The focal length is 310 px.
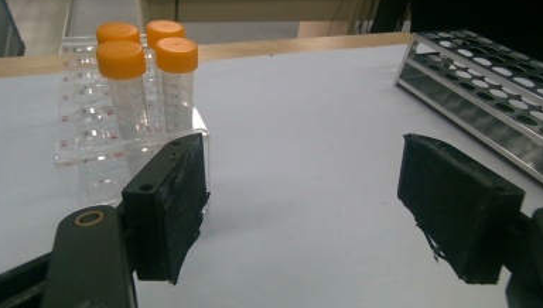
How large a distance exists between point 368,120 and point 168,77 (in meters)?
0.251

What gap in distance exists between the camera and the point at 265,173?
0.262 meters

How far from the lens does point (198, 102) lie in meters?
0.331

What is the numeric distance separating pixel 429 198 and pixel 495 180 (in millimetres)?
20

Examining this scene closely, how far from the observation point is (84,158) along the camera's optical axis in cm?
15.4

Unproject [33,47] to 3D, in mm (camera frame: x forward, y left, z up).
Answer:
(1774, 1397, 627)

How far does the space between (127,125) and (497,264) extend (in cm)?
16.6

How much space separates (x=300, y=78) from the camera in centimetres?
40.3

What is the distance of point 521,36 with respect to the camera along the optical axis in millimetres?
983

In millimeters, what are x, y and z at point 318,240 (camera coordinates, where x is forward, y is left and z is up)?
(218, -33, -61)

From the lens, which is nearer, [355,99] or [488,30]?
[355,99]

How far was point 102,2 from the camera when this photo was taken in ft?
8.235

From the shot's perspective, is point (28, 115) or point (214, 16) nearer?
point (28, 115)

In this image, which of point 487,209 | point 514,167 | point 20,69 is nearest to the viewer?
point 487,209

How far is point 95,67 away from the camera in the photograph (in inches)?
8.87

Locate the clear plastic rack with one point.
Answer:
(91, 134)

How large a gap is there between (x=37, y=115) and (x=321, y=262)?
285 millimetres

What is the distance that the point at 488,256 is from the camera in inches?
2.83
